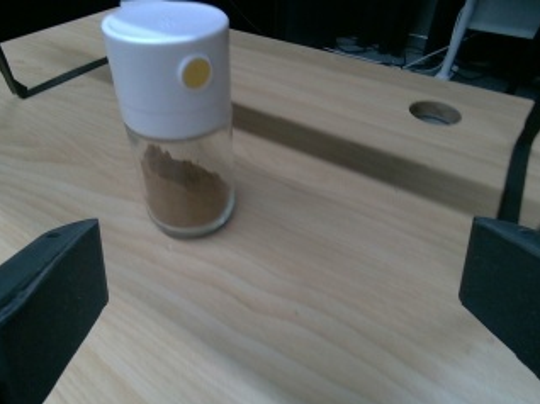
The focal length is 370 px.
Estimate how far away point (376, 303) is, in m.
0.203
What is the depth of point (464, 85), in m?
0.391
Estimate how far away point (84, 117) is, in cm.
34.2
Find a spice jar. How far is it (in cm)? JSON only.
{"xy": [167, 36], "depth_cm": 15.4}
